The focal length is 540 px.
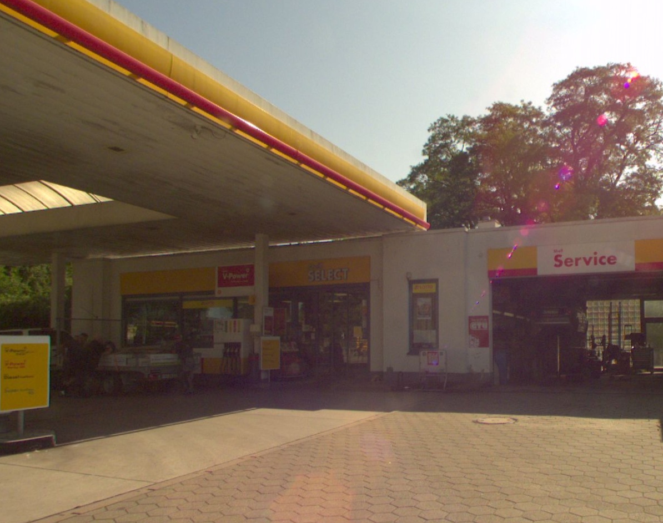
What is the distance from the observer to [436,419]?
918cm

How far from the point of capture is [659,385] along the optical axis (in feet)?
43.7

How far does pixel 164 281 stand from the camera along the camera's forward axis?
70.2ft

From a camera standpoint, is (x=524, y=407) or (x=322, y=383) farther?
(x=322, y=383)

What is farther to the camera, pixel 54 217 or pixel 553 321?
pixel 54 217

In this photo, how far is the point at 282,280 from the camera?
18.7m

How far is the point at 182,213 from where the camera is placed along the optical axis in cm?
1527

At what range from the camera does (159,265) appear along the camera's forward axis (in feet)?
71.2

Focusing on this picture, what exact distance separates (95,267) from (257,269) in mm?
8266

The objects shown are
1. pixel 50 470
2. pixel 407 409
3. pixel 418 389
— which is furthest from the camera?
pixel 418 389

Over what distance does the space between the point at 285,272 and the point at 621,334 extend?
44.6ft

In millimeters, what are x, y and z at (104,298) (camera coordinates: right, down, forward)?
(-8070, 1495, 22729)

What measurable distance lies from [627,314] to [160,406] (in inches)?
698

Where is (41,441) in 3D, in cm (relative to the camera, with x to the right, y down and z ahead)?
(-374, 243, 814)

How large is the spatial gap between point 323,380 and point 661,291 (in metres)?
13.7

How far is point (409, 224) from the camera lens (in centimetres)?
1571

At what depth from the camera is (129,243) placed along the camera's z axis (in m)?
20.0

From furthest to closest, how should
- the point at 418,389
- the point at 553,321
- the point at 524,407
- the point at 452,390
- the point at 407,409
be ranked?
1. the point at 553,321
2. the point at 418,389
3. the point at 452,390
4. the point at 407,409
5. the point at 524,407

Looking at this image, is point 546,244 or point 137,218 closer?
point 546,244

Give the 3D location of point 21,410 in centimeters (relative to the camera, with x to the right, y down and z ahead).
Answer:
(-403, 205, 831)

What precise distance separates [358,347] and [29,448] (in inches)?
414

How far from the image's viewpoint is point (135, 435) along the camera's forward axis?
897 cm

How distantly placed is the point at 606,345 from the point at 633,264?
27.8 feet
